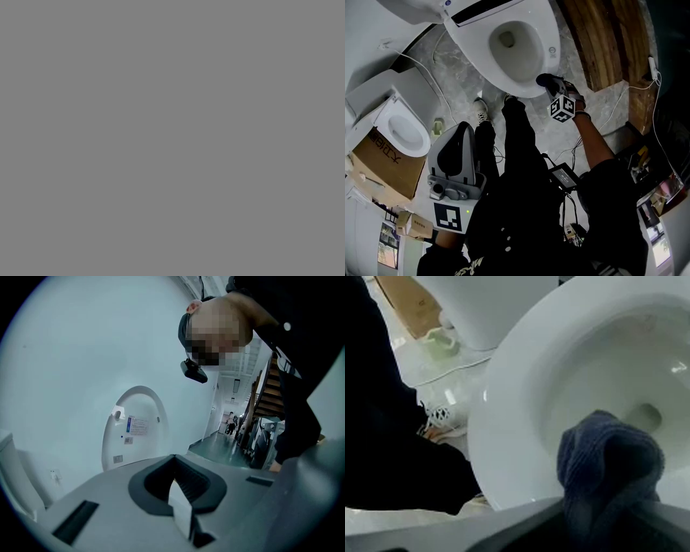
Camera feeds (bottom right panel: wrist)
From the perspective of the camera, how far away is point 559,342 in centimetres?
20.9

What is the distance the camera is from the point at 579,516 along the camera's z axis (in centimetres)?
8.6

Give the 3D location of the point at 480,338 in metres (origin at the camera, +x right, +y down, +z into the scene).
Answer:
(-0.171, -0.320, 0.854)

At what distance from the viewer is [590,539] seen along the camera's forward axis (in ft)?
0.269

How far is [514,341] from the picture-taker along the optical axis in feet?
0.709

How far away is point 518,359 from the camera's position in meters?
0.210

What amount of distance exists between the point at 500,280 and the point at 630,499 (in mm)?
781

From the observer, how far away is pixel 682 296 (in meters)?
0.201

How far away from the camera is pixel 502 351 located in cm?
21.6

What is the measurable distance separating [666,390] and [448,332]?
42.04 inches

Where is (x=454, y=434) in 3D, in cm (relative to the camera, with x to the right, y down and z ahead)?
(-22.0, 7.1, 71.4)

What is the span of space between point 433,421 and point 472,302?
0.437 m

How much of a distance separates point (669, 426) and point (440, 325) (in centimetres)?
122.1

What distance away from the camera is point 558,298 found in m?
0.226

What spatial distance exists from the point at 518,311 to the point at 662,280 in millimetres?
657

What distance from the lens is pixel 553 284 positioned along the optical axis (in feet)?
2.425

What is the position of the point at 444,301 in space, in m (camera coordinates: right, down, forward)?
(-0.297, -0.407, 0.701)
